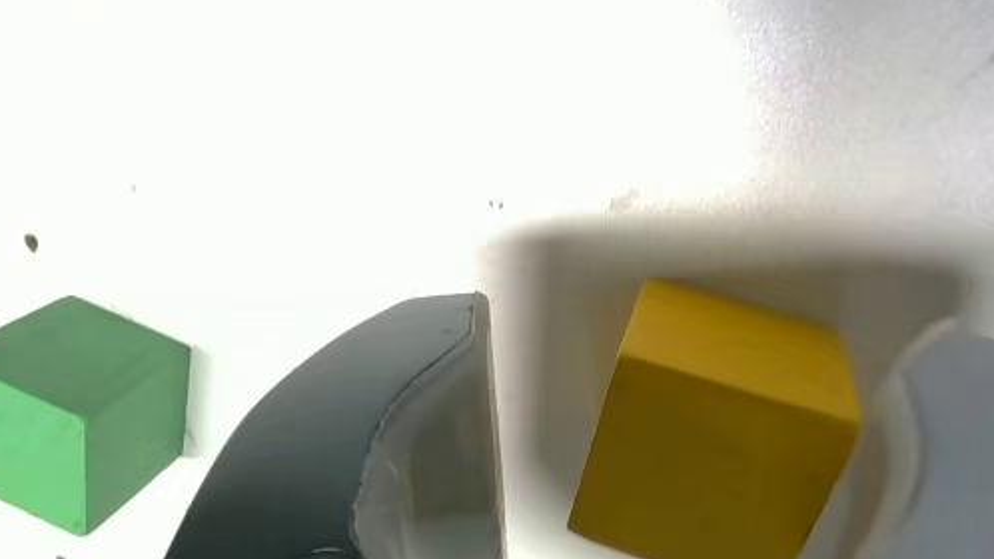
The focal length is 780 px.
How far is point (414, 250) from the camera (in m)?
0.175
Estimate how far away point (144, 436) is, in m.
0.202
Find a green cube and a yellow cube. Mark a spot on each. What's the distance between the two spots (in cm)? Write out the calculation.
Green cube: at (68, 414), depth ≈ 17.6 cm
Yellow cube: at (725, 444), depth ≈ 13.1 cm
Offset across the image ≈ 13.5 cm
Depth offset = 17.6 - 13.1 = 4.5 cm
Distance = sqrt(offset across the image^2 + depth offset^2) = sqrt(13.5^2 + 4.5^2) = 14.2 cm
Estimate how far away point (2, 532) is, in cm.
27.5
